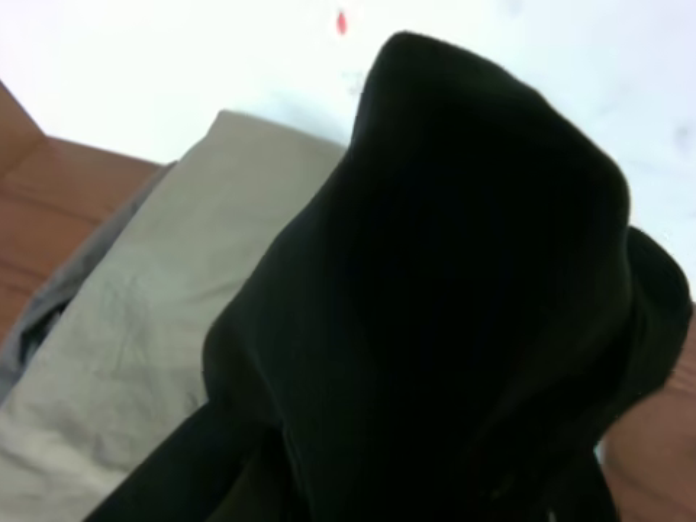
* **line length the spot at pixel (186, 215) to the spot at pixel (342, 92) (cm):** 12
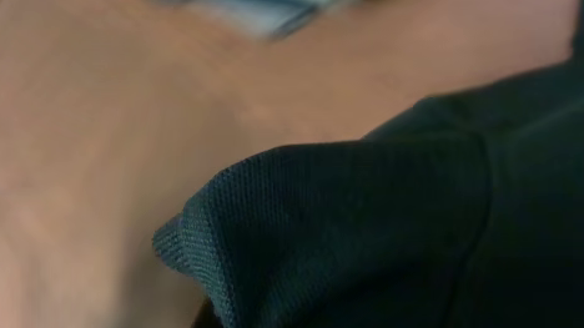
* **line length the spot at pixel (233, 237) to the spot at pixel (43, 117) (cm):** 45
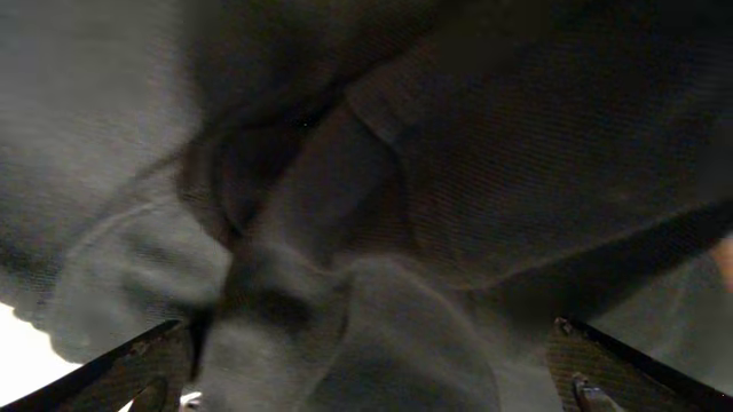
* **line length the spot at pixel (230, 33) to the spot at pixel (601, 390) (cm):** 11
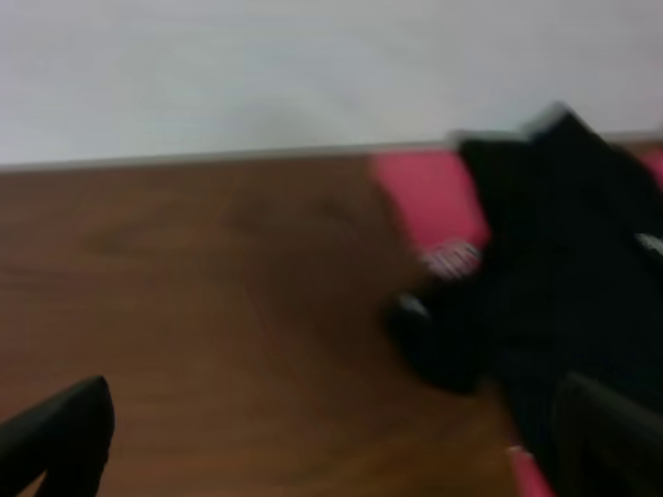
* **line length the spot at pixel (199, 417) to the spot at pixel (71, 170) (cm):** 30
